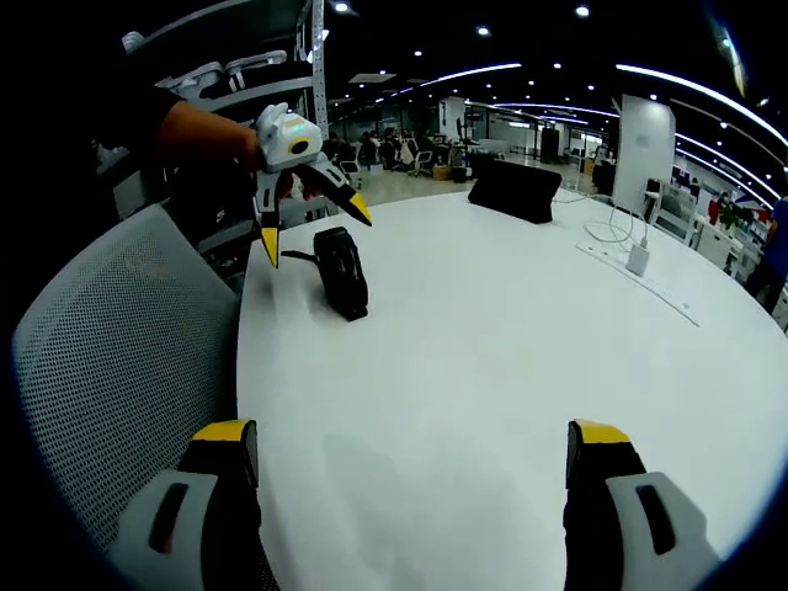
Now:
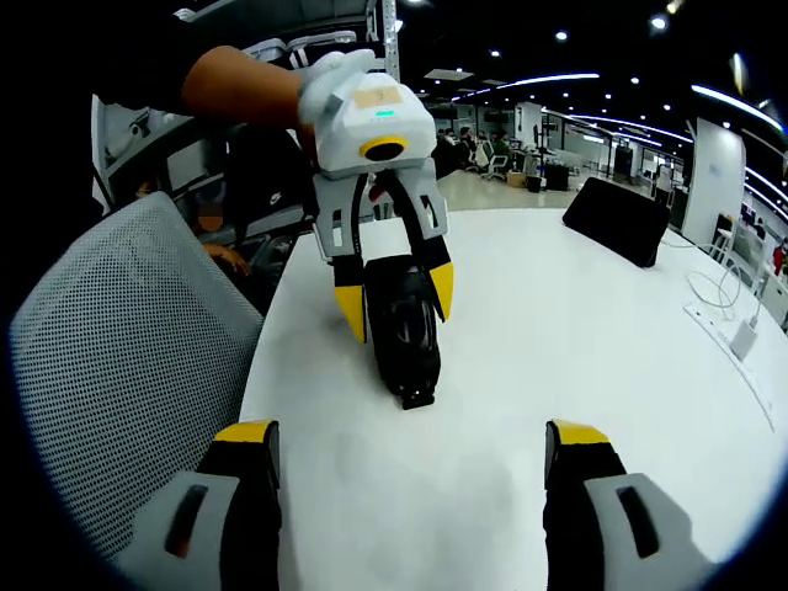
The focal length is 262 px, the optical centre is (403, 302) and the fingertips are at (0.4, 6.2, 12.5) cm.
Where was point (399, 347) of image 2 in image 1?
[339, 277]
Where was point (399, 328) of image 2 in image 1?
[338, 263]
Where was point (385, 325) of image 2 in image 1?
[330, 266]
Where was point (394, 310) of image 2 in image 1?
[334, 254]
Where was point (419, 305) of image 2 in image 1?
[348, 250]
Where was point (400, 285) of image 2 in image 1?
[336, 240]
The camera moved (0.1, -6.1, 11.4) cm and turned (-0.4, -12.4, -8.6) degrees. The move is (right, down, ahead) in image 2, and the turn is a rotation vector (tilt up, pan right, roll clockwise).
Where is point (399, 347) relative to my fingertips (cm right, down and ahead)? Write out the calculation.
In image 1: (339, 277)
Lens distortion: small
Without the rotation = (339, 277) rotated by (0.4, 12.4, 8.6) degrees = (401, 271)
Parallax in y = 271 − 347 = -76 px
Pixels from centre = 271 − 302 = -31 px
Depth = (focal length × move down − pixels from centre × move ahead) / parallax = (262 × (-6.1) − (-31) × 11.4) / (-76) = (-1598.2 − (-353.4)) / (-76) = -1244.8 / (-76) = 16.4 cm
Right of the camera = (x − centre x) × depth / focal length = (399 − 403) × 16.4 / 262 = -0.3 cm
Down from the camera = (y − centre y) × depth / focal length = (347 − 302) × 16.4 / 262 = 2.8 cm
From the fingertips = (right, down, depth) − fingertips = (-0.3, 2.8, 16.4) − (0.4, 6.2, 12.5) = (-0.7, -3.4, 3.9) cm
Between the fingers? no
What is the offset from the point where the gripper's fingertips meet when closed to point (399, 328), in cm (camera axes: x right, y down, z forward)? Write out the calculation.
In image 1: (338, 263)
Lens distortion: small
Without the rotation = (338, 263) rotated by (0.4, 12.4, 8.6) degrees = (402, 257)
Parallax in y = 257 − 328 = -71 px
Pixels from centre = 257 − 302 = -45 px
Depth = (focal length × move down − pixels from centre × move ahead) / parallax = (262 × (-6.1) − (-45) × 11.4) / (-71) = (-1598.2 − (-513)) / (-71) = -1085.2 / (-71) = 15.3 cm
Right of the camera = (x − centre x) × depth / focal length = (399 − 403) × 15.3 / 262 = -0.2 cm
Down from the camera = (y − centre y) × depth / focal length = (328 − 302) × 15.3 / 262 = 1.5 cm
From the fingertips = (right, down, depth) − fingertips = (-0.2, 1.5, 15.3) − (0.4, 6.2, 12.5) = (-0.6, -4.7, 2.8) cm
Between the fingers? no
